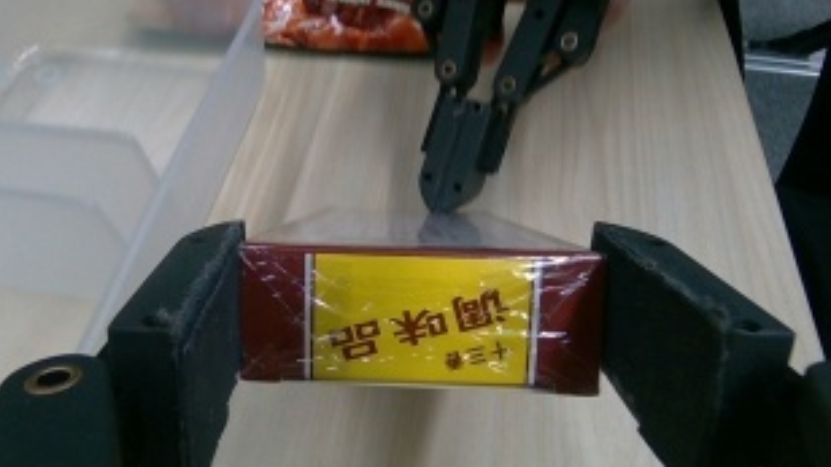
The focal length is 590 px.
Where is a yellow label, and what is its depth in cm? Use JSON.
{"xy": [419, 319], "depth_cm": 8.9}
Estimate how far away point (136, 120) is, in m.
0.265
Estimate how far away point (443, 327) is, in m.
0.089
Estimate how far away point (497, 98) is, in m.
0.192
